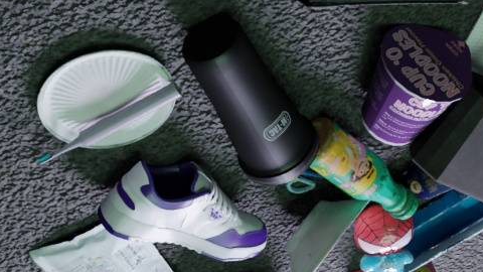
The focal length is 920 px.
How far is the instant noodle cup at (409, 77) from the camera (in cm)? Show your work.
Edges: (406, 23), (406, 145)
Real size across the view ≈ 15.5 cm
Apparent size = 145 - 23 = 122 px
Distance = focal length × real size / apparent size = 920 × 15.5 / 122 = 116.9 cm
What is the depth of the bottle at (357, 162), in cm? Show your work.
Edges: (312, 124), (418, 203)
Real size across the view ≈ 18.1 cm
Apparent size = √((418 - 312)² + (203 - 124)²) = 132 px
Distance = focal length × real size / apparent size = 920 × 18.1 / 132 = 126.2 cm
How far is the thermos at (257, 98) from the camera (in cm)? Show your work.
Edges: (207, 18), (293, 179)
Real size across the view ≈ 21.7 cm
Apparent size = √((293 - 207)² + (179 - 18)²) = 183 px
Distance = focal length × real size / apparent size = 920 × 21.7 / 183 = 109.1 cm
